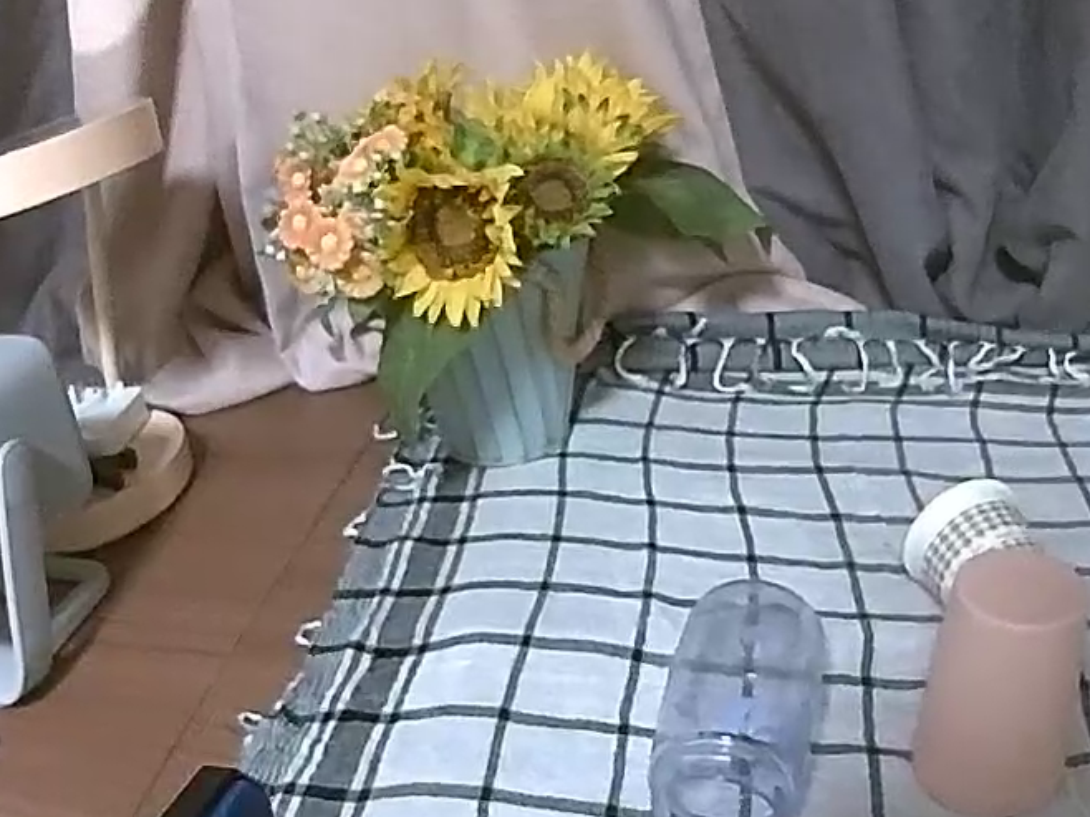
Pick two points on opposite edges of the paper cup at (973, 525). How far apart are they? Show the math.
True size: about 7.1 cm
Edge pixels: (907, 570), (1014, 498)
Apparent size = sqrt((1014 - 907)^2 + (570 - 498)^2) = 129 px
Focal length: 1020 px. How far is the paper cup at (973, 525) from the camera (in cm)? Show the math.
Distance = focal length * true size / apparent size = 1020 * 7.1 / 129 = 56.1 cm
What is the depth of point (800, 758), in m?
0.47
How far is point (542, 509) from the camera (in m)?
0.67
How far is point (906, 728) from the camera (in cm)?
48.8
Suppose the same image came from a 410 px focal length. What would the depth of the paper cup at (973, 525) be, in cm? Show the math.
Distance = focal length * true size / apparent size = 410 * 7.1 / 129 = 22.6 cm
